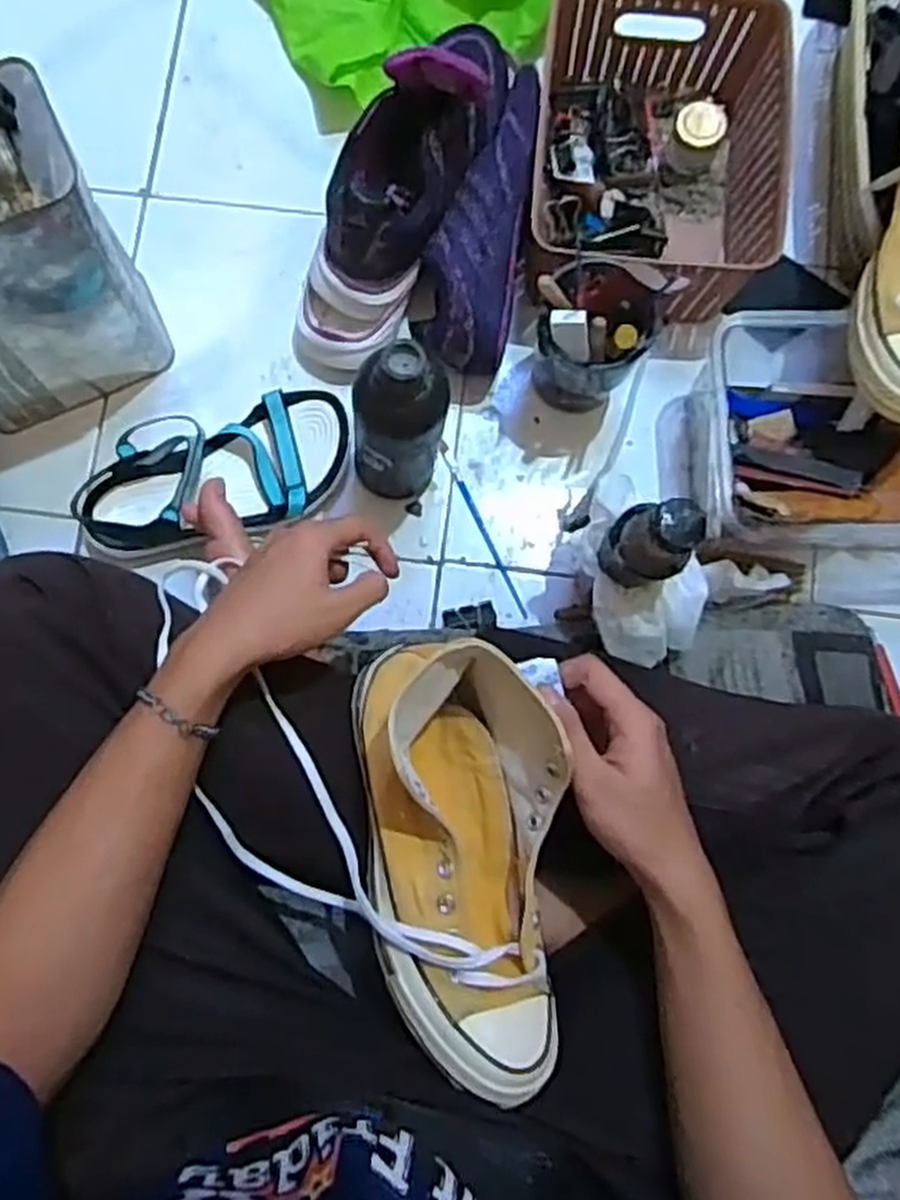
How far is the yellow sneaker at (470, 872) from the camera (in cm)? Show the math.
Edges: (461, 638), (476, 1097)
True size parallel to the image plane ≈ 26.7 cm
Size in the image = √((476 - 461)² + (1097 - 638)²) = 459 px
Focal length ≈ 860 px
Distance = focal length · true size / size in the image = 860 · 26.7 / 459 = 50.0 cm
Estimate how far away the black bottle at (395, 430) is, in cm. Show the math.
Edges: (400, 338), (400, 500)
True size parallel to the image plane ≈ 11.8 cm
Size in the image = 500 - 338 = 162 px
Distance = focal length · true size / size in the image = 860 · 11.8 / 162 = 62.6 cm
